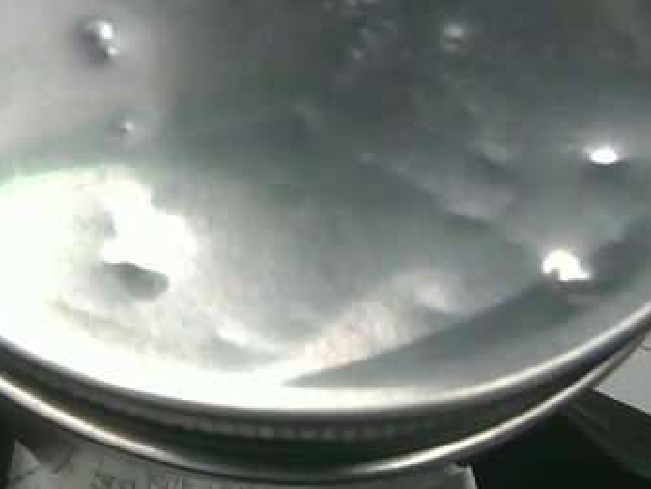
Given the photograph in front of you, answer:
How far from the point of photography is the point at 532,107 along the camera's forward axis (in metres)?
0.06

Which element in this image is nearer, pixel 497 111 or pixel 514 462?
pixel 497 111

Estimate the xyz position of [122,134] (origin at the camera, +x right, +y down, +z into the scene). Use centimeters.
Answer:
(-1.5, -0.8, 5.6)

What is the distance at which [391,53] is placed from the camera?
63mm

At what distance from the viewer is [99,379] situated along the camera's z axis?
4.9 cm

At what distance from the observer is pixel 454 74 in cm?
6.2

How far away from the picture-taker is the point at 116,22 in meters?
0.06

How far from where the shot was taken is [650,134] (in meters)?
0.06

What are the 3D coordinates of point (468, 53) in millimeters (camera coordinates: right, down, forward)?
(12, -16, 64)

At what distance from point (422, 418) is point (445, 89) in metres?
0.03

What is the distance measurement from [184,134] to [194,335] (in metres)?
0.02

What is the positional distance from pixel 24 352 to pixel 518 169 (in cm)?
3.8

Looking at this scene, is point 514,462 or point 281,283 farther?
point 514,462

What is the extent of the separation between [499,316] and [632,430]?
0.173ft

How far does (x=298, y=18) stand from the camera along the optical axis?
63 millimetres

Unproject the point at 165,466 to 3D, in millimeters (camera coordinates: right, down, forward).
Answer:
(-13, 18, 59)

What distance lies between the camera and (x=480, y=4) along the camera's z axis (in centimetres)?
6.6

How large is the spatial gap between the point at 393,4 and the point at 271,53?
0.039ft

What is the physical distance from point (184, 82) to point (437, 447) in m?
0.04

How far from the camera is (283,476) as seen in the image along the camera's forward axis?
0.06 metres
